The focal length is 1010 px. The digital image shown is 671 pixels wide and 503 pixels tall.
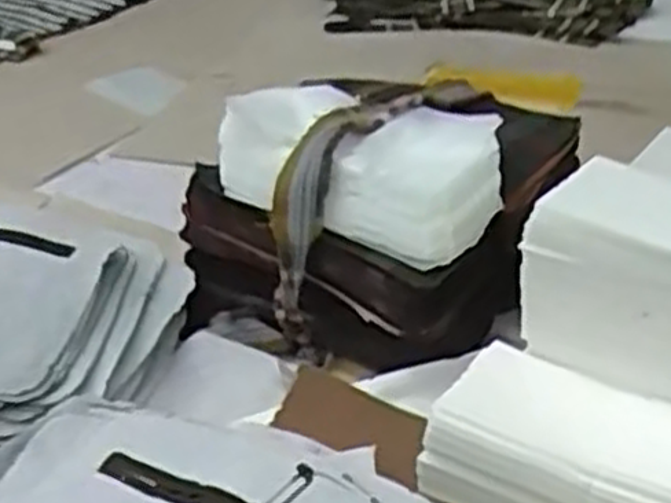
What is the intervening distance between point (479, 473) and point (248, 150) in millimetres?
218

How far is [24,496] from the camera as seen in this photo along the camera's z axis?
42.3cm

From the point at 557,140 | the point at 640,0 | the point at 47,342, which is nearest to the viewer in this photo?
the point at 47,342

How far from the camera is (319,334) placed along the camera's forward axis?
0.553 m

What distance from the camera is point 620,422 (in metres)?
0.425

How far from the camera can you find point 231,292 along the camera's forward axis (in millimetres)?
573

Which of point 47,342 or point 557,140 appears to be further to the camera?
point 557,140

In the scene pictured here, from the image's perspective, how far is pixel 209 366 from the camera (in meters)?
0.537

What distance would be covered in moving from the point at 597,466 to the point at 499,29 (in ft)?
2.569

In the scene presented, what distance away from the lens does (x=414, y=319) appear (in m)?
0.511

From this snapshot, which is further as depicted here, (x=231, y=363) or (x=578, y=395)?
(x=231, y=363)

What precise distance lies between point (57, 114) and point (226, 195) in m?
0.465

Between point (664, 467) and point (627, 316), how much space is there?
0.213ft

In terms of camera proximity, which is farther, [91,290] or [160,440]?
[91,290]

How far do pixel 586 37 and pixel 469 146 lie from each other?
60.3 centimetres

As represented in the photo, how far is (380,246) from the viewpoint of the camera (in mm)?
508

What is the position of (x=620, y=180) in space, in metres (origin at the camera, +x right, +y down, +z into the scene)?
(0.127, -0.031, 0.452)

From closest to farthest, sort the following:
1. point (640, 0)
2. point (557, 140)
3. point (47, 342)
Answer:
point (47, 342) → point (557, 140) → point (640, 0)

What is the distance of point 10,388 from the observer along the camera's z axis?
483 millimetres

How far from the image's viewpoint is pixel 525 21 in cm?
110.0

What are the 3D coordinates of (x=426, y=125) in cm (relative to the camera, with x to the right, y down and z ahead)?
(5.0, -6.8, 55.4)

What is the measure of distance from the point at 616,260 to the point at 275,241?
0.604ft

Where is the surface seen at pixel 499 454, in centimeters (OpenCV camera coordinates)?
(7.0, 8.6, 42.5)
